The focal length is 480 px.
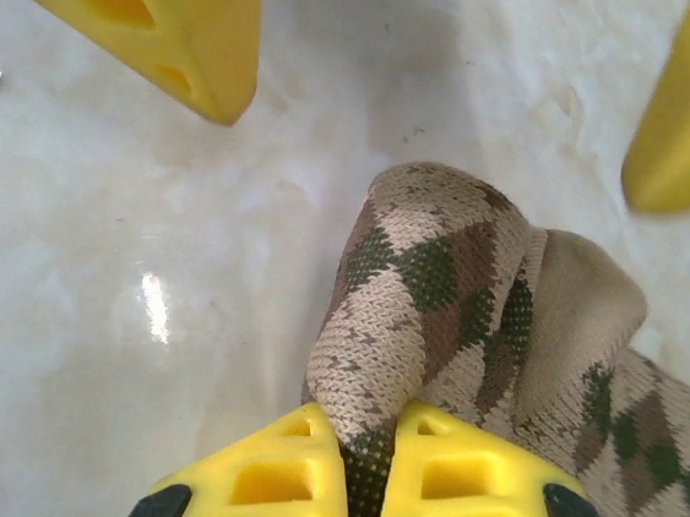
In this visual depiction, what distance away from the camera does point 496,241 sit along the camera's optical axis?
100 millimetres

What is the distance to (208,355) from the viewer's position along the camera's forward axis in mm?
106

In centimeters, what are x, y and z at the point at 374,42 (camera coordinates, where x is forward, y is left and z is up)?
(14.6, -0.9, 6.6)

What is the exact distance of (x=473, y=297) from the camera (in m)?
0.10

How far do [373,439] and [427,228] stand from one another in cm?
4.0

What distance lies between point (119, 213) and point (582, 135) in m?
0.15

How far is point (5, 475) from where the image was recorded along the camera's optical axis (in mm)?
87

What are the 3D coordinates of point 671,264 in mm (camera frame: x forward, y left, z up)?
(173, -118, -2)

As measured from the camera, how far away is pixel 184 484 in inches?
2.54

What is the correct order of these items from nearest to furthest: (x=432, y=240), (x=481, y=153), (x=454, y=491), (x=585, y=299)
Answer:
(x=454, y=491)
(x=432, y=240)
(x=585, y=299)
(x=481, y=153)

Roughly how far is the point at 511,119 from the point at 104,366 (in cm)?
14.0

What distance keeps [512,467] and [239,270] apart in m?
0.07

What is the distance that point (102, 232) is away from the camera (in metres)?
0.10

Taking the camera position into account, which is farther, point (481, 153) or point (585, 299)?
point (481, 153)

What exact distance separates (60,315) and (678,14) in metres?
0.28

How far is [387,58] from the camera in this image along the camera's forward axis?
147mm

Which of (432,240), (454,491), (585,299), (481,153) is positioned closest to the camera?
(454,491)

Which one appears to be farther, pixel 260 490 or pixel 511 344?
pixel 511 344

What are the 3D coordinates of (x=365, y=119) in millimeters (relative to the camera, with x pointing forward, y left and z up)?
(138, -6, 40)

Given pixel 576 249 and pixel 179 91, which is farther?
pixel 576 249

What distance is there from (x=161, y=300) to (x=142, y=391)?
0.02 meters

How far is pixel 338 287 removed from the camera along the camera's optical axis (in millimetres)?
98

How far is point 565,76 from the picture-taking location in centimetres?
17.7
